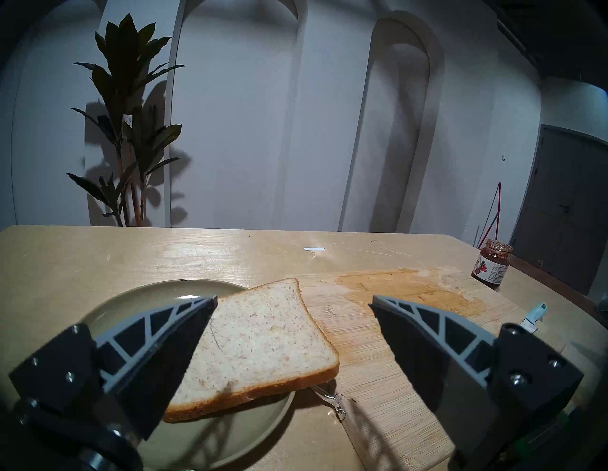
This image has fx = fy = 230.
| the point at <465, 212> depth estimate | 2393 millimetres |
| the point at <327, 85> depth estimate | 1487 millimetres |
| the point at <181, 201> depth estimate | 1628 millimetres |
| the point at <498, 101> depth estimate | 2266 millimetres |
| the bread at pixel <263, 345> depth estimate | 176 millimetres |
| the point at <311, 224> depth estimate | 1824 millimetres |
